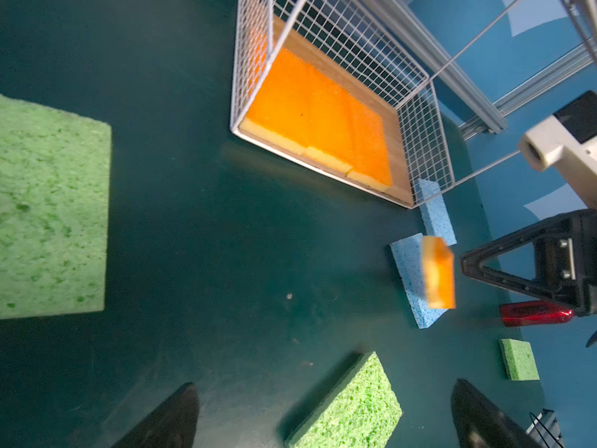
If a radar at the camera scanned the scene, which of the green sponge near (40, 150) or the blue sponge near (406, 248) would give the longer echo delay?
The blue sponge
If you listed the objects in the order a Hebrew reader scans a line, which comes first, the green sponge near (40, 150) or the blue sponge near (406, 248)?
The blue sponge
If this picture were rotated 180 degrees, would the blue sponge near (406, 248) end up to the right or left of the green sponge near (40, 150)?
Left
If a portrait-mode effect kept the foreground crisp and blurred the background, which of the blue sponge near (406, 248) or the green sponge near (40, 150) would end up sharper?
The green sponge
